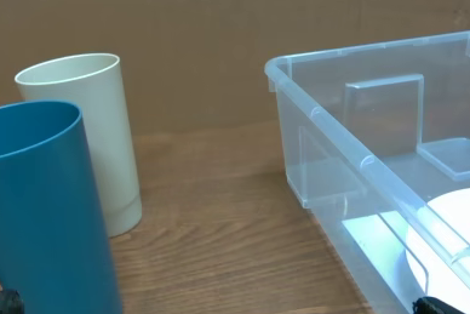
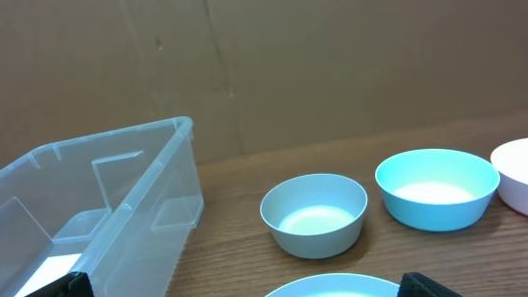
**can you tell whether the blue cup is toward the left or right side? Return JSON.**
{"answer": "right"}

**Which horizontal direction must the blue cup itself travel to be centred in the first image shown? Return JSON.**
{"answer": "right"}

